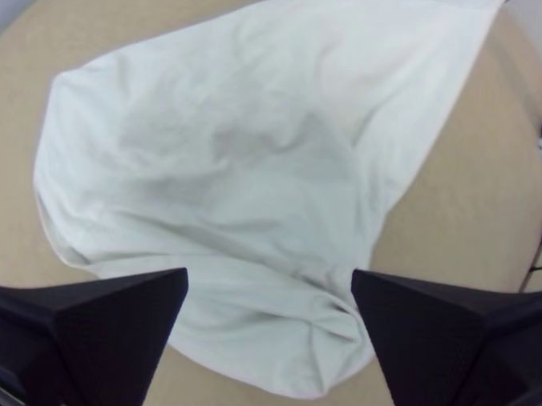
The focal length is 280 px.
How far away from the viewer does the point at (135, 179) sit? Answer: around 20.4 cm
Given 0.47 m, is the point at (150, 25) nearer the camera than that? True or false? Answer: true
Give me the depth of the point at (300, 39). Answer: around 23.6 cm
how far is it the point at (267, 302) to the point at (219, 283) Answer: around 4.1 cm
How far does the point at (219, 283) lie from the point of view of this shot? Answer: around 20.8 cm
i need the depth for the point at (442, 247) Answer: around 24.1 cm
